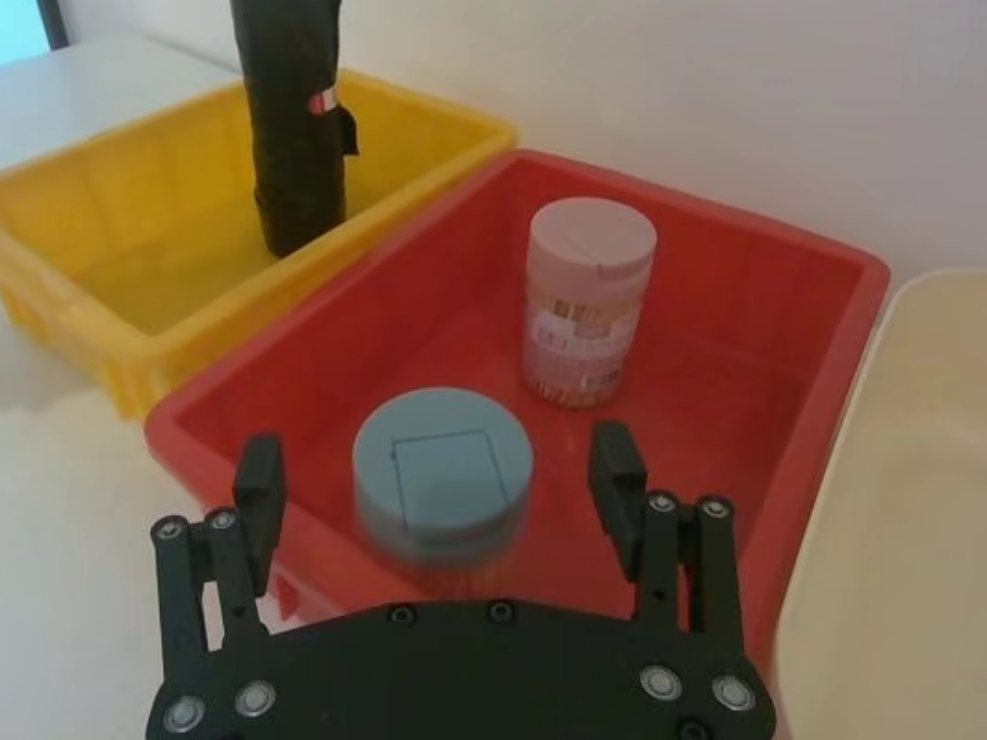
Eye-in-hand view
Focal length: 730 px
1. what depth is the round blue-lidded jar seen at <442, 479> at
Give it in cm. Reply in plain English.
Relative to the camera, the round blue-lidded jar seen at <442, 479> sits at a depth of 19.0 cm.
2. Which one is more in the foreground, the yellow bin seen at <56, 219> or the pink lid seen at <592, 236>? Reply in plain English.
Looking at the yellow bin seen at <56, 219> and the pink lid seen at <592, 236>, the camera sits closer to the pink lid.
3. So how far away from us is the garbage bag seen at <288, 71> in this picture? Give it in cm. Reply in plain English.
The camera sees the garbage bag seen at <288, 71> at a depth of 34.0 cm.
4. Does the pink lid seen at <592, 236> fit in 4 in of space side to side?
yes
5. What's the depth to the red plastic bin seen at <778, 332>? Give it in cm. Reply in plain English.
In camera coordinates, the red plastic bin seen at <778, 332> has a depth of 32.6 cm.
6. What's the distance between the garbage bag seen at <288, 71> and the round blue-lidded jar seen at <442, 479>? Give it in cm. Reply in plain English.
The distance separating the garbage bag seen at <288, 71> and the round blue-lidded jar seen at <442, 479> is roughly 22.3 cm.
